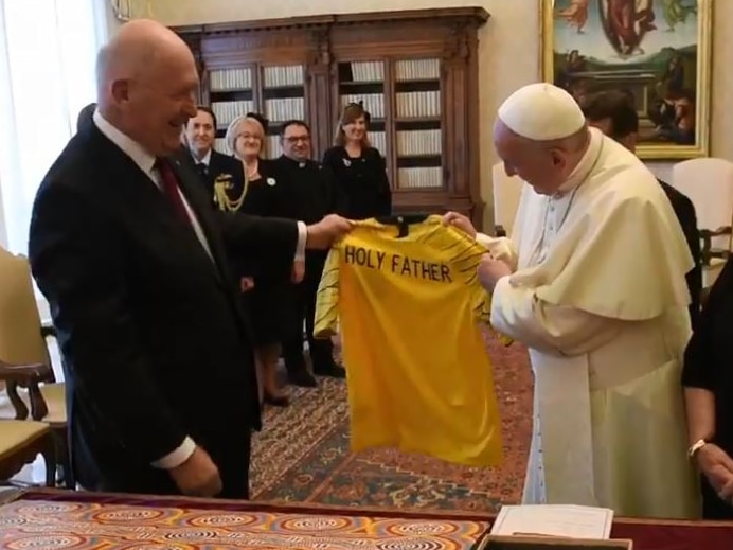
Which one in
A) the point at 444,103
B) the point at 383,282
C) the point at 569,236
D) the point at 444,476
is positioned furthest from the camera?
the point at 444,103

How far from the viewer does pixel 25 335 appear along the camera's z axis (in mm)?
4181

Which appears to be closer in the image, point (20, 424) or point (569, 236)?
point (569, 236)

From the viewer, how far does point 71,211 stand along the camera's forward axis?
2.01 meters

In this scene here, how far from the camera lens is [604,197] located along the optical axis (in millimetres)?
2379

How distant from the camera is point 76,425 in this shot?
220cm

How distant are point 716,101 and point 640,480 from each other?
20.1 ft

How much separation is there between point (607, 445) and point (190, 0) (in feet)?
24.6

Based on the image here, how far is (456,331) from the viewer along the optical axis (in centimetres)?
307

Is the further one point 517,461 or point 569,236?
point 517,461

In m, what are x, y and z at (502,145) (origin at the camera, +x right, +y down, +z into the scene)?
(0.34, -0.32, 2.42)

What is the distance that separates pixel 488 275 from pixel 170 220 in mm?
937

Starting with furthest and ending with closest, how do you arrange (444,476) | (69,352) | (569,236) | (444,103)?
(444,103), (444,476), (569,236), (69,352)

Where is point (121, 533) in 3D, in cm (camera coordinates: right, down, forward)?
(-41, 43, 164)

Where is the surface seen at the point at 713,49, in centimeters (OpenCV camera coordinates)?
(277, -180, 785)

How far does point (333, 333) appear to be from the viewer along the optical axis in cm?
320

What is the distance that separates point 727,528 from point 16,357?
322 cm

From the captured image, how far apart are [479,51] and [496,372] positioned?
10.9 feet

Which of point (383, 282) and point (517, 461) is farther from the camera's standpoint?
point (517, 461)

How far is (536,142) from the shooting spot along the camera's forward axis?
2.39 metres

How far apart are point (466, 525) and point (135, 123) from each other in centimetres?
111

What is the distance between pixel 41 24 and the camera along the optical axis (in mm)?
6894

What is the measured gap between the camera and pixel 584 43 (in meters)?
8.10
